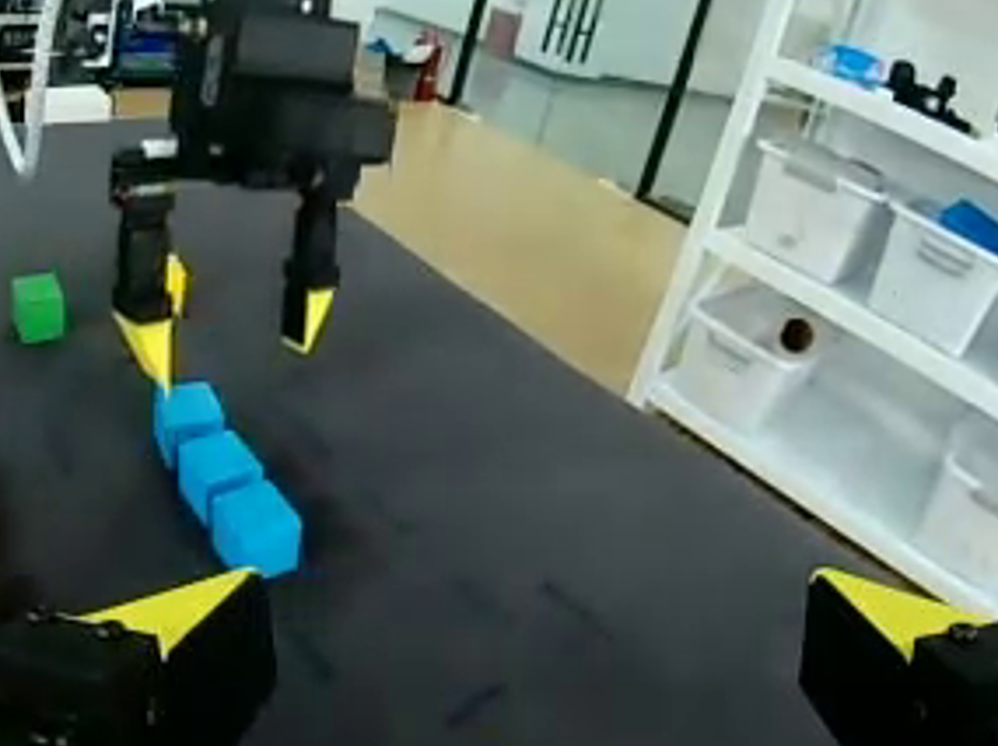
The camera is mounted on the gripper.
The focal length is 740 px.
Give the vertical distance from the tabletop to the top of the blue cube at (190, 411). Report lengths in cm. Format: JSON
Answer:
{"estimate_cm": 3.0}
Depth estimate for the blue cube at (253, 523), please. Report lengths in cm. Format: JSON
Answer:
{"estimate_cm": 28.0}
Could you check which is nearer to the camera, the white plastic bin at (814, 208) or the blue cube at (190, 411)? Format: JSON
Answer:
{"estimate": "blue cube"}
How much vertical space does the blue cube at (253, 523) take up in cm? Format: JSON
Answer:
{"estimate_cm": 3.0}
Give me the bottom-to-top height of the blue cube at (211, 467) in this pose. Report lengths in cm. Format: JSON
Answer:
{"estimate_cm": 2.9}
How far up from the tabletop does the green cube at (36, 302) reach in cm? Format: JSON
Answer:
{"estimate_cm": 2.8}
